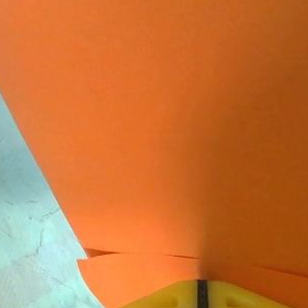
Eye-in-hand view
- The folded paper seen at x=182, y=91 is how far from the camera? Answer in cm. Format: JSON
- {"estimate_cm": 7.4}
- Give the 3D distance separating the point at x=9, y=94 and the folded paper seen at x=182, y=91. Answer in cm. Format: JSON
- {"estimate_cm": 7.7}
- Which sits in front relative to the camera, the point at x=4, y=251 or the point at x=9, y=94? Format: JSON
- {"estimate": "point at x=9, y=94"}
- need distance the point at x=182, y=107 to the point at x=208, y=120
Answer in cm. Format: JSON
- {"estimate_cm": 0.6}
